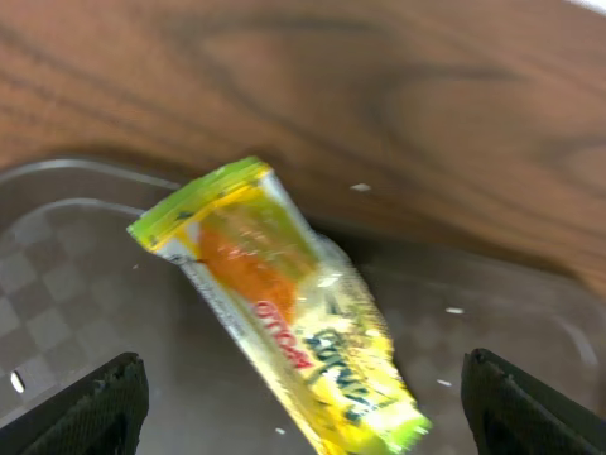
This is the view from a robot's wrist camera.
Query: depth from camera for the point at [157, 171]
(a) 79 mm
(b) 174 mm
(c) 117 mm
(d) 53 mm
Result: b
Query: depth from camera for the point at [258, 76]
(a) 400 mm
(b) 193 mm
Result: b
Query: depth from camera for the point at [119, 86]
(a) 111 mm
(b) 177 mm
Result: b
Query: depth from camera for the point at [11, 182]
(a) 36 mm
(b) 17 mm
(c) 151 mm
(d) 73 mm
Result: c
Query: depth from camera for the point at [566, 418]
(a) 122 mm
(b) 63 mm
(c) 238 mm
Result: b
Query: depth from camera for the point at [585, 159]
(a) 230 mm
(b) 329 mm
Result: a
